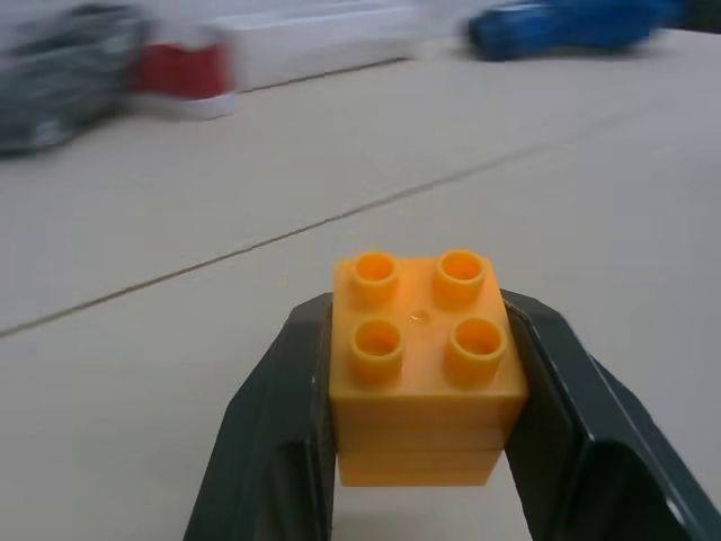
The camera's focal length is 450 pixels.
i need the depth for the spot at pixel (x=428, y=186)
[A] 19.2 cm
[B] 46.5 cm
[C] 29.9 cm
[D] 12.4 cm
[C]
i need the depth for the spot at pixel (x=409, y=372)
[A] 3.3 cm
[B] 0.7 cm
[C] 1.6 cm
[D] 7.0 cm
[D]
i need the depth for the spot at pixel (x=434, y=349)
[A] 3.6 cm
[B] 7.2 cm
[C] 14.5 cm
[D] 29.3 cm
[B]
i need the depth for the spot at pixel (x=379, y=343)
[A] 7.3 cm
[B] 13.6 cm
[A]
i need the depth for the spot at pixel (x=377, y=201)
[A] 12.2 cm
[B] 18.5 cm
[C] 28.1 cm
[C]
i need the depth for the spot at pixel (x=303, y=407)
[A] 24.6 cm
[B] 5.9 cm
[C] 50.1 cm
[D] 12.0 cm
[B]
